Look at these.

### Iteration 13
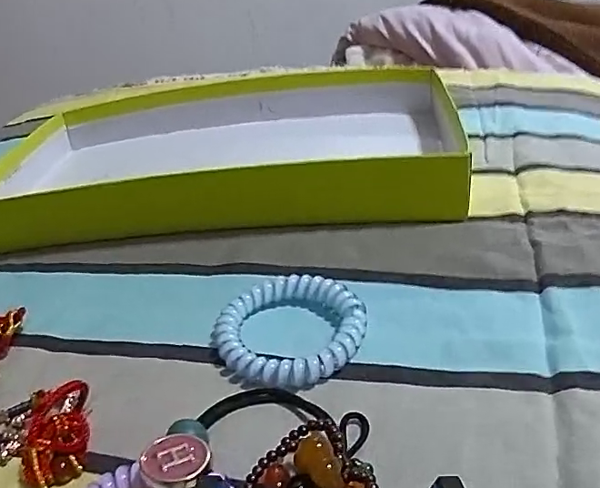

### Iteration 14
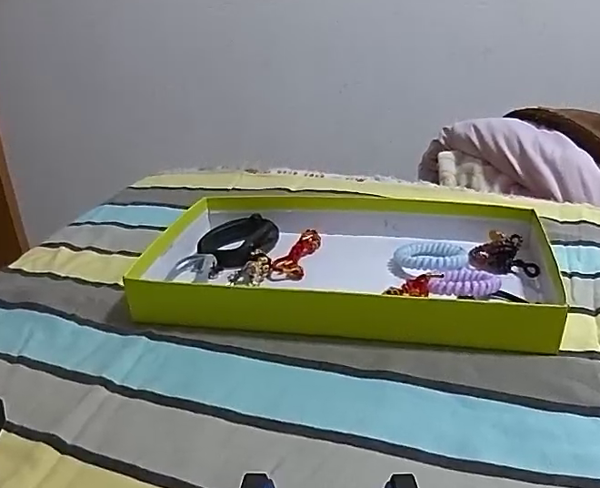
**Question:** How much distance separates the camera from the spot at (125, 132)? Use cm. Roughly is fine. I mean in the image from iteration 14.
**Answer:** 140 cm

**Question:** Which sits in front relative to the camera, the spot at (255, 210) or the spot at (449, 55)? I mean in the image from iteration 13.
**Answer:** the spot at (255, 210)

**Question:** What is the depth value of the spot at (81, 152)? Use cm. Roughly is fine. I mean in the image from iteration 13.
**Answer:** 40 cm

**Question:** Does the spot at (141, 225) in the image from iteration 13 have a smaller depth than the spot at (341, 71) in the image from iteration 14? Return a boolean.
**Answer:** true

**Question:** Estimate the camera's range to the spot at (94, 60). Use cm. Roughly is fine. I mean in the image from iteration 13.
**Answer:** 127 cm

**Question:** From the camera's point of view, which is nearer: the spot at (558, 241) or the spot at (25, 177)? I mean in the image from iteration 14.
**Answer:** the spot at (558, 241)

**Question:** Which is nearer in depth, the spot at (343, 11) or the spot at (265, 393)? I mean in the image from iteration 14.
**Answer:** the spot at (265, 393)

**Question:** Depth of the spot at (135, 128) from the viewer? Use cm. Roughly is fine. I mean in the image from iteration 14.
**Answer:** 139 cm

